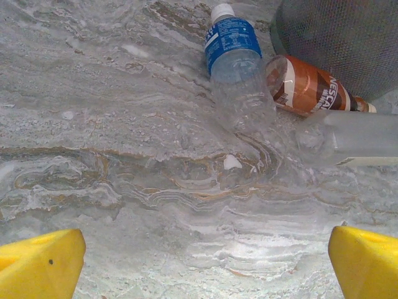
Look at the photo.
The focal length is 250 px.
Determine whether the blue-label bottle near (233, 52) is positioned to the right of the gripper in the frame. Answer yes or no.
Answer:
yes
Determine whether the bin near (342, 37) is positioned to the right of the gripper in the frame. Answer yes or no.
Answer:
yes
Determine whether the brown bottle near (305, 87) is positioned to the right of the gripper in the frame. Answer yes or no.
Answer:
yes
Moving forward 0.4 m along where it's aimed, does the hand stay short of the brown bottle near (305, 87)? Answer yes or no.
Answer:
no
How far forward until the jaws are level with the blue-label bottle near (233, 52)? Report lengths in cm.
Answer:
21.1 cm
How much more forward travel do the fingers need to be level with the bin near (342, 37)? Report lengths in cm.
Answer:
24.6 cm
